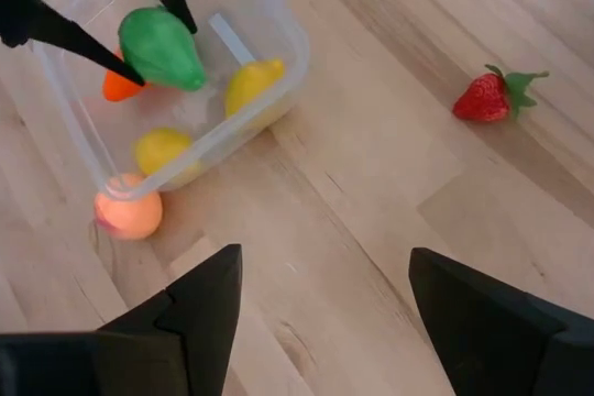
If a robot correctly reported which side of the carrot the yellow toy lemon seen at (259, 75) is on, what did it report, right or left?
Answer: Right
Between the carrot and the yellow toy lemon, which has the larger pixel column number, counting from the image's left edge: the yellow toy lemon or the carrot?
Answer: The yellow toy lemon
